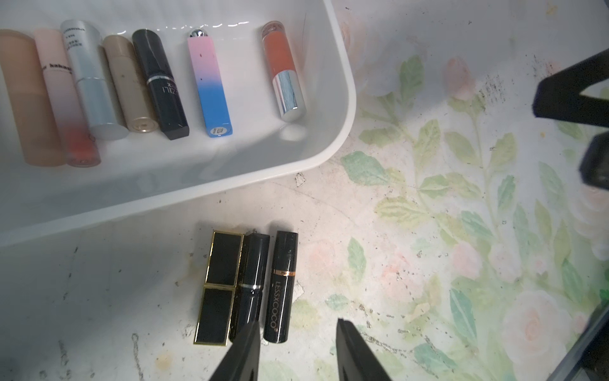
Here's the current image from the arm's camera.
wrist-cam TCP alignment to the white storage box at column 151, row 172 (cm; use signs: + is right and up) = (-12, 3)
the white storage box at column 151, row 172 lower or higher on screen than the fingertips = higher
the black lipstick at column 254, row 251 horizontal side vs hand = left
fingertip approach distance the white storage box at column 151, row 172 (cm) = 10
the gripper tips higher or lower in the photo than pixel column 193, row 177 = lower
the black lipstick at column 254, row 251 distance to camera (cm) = 16
